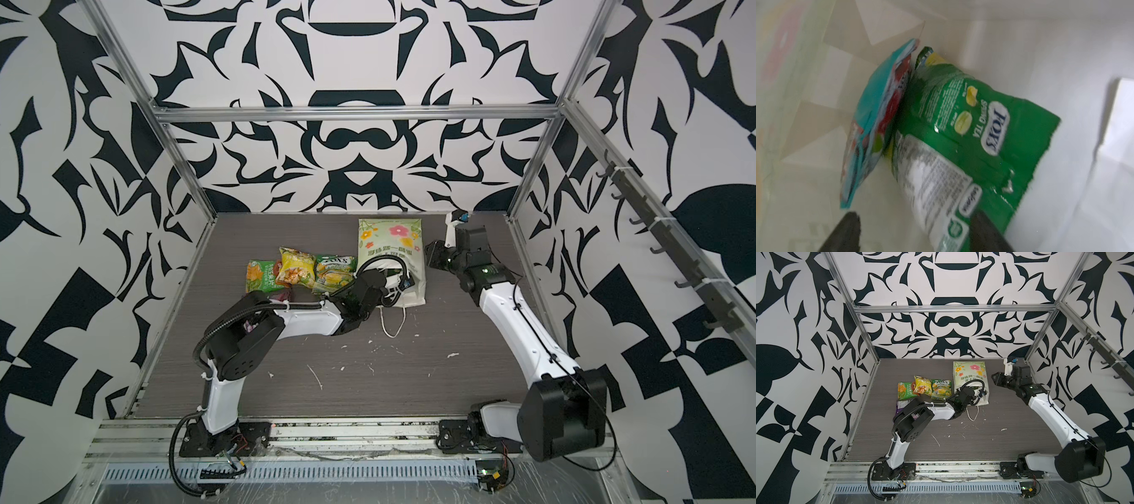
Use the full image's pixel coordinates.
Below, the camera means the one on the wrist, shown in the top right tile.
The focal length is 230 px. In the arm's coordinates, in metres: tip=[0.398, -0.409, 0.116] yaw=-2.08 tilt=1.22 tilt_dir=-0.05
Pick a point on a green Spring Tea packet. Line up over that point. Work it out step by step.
Green Spring Tea packet: at (967, 129)
Going straight down, the gripper lands at: (1025, 230)
Error right in the picture ~ -0.008 m
Error up in the picture ~ 0.060 m
Picture right, in the arm's axes = (cos(yaw), sin(yaw)) = (cos(-2.08), sin(-2.08)) = (-0.487, -0.873)
Picture up, in the arm's axes = (-sin(yaw), cos(yaw)) = (0.873, -0.487)
Move = error right * picture right + error up * picture up = -0.008 * (-0.487, -0.873) + 0.060 * (0.873, -0.487) = (0.056, -0.022) m
Goal = tip + move = (0.398, -0.409) + (0.056, -0.022) = (0.454, -0.431) m
Length of the move = sqrt(0.056**2 + (-0.022)**2) = 0.060 m
Lined up to begin with (within 0.02 m)? 0.060 >= 0.02, so no
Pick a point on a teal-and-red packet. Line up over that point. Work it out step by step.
Teal-and-red packet: at (878, 111)
Going straight down, the gripper lands at: (1025, 230)
Error right in the picture ~ -0.046 m
Error up in the picture ~ 0.070 m
Picture right, in the arm's axes = (cos(yaw), sin(yaw)) = (cos(-2.08), sin(-2.08)) = (-0.487, -0.873)
Picture up, in the arm's axes = (-sin(yaw), cos(yaw)) = (0.873, -0.487)
Move = error right * picture right + error up * picture up = -0.046 * (-0.487, -0.873) + 0.070 * (0.873, -0.487) = (0.084, 0.006) m
Goal = tip + move = (0.398, -0.409) + (0.084, 0.006) = (0.482, -0.403) m
Length of the move = sqrt(0.084**2 + 0.006**2) = 0.084 m
Lined up to begin with (within 0.02 m)? 0.084 >= 0.02, so no
